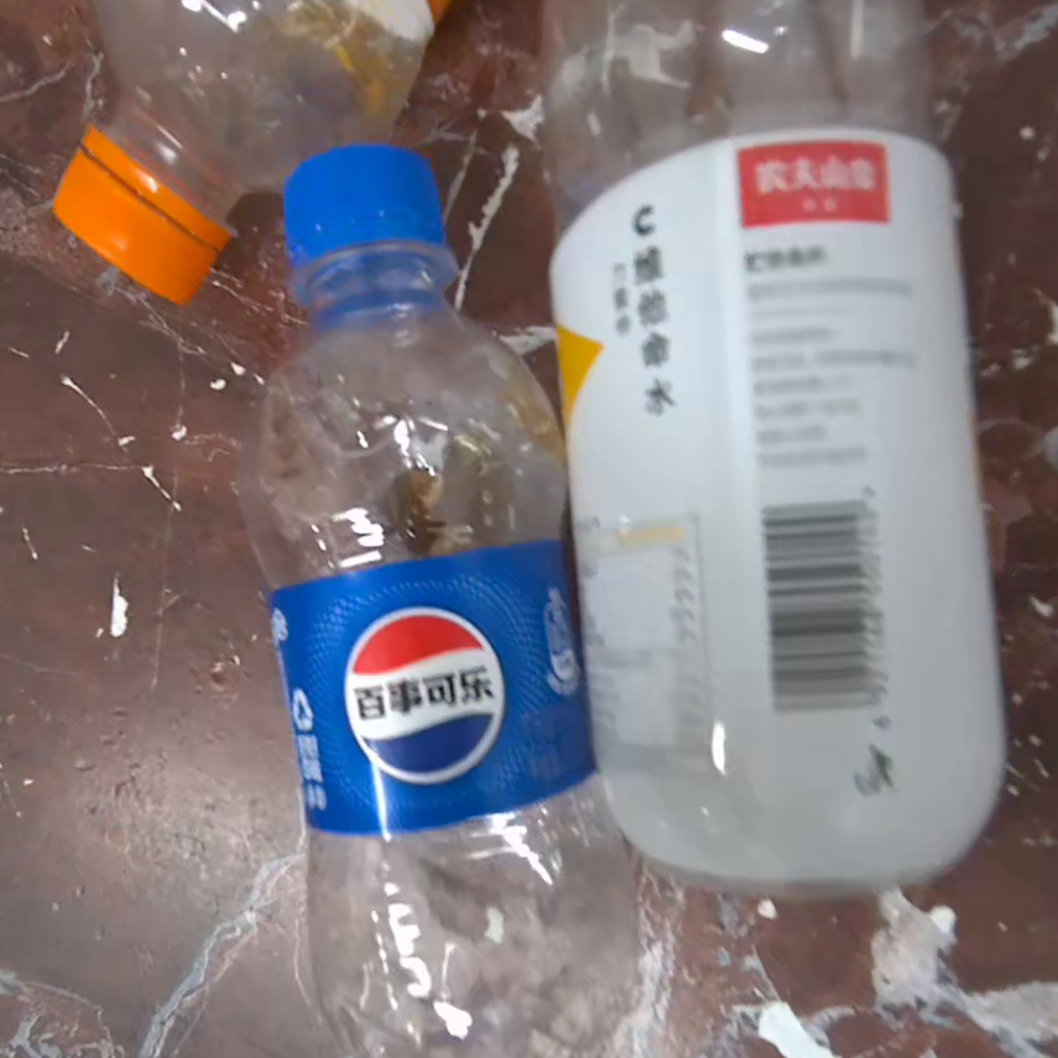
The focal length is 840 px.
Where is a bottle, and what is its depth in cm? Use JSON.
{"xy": [752, 265], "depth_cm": 11.7}
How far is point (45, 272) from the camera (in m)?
0.207
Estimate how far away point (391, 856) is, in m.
0.142
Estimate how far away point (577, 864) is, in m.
0.146
